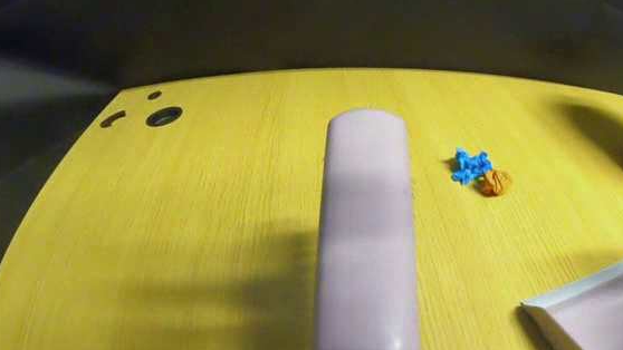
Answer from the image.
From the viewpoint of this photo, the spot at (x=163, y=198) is 34.0 centimeters away.
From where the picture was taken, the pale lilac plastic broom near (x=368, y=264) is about 10.6 centimeters away.
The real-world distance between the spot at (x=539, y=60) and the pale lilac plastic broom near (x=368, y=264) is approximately 60.5 centimeters.
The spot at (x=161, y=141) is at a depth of 42.5 centimeters.
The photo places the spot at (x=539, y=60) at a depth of 50.3 centimeters.
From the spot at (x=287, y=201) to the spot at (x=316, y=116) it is 16.4 centimeters.
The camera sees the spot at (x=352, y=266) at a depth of 10.6 centimeters.
